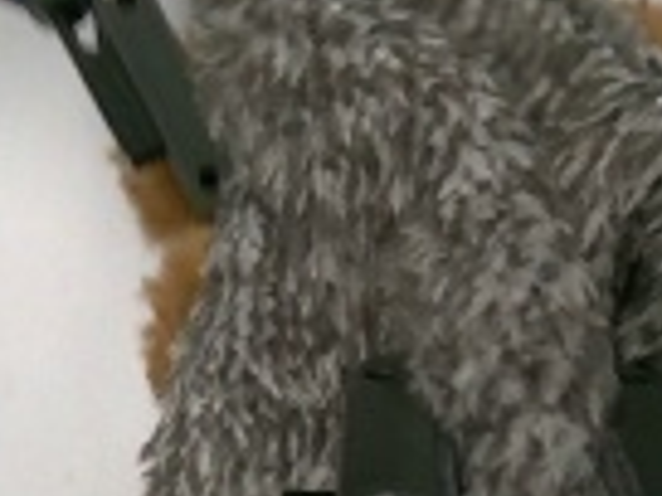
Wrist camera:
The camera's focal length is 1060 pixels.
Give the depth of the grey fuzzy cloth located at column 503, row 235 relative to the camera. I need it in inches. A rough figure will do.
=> 4
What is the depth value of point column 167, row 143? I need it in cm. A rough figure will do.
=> 15
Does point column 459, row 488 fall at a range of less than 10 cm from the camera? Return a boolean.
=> True
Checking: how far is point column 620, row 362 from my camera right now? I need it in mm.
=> 99
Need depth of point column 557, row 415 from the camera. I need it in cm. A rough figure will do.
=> 8
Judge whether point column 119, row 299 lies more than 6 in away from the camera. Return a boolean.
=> True
